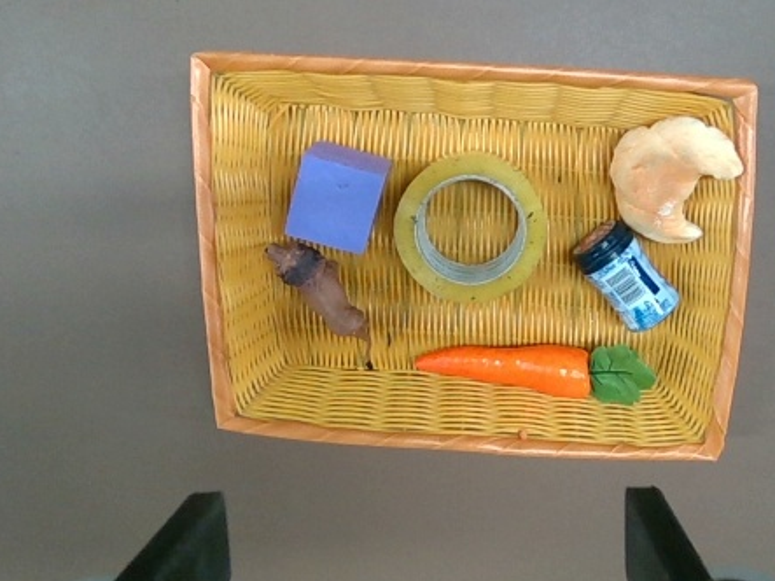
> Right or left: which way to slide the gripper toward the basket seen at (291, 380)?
left
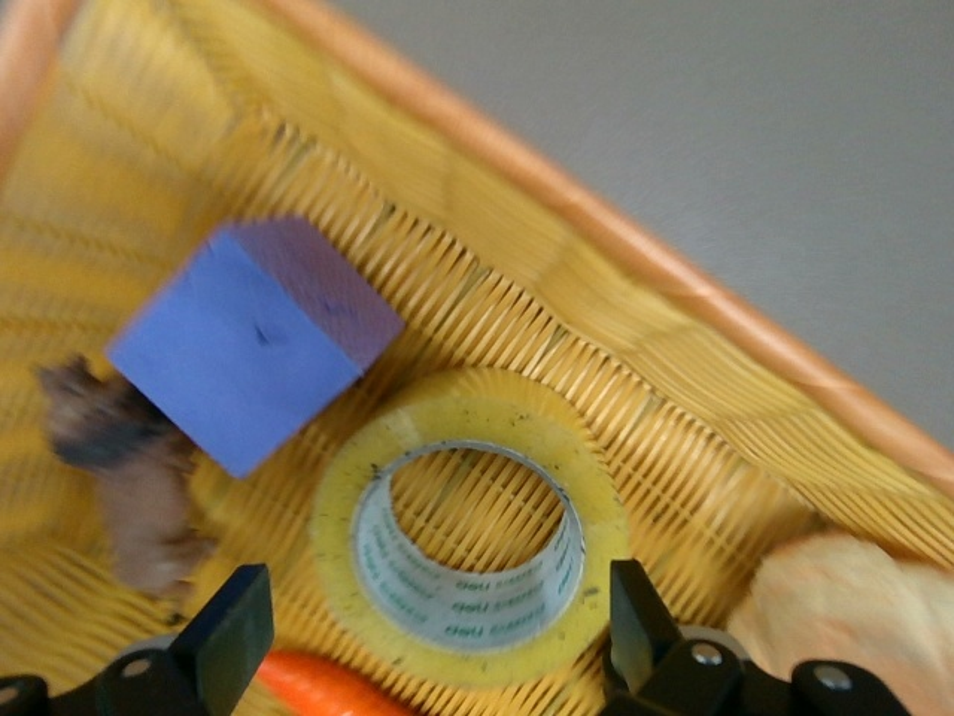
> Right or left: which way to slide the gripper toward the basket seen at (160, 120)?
left
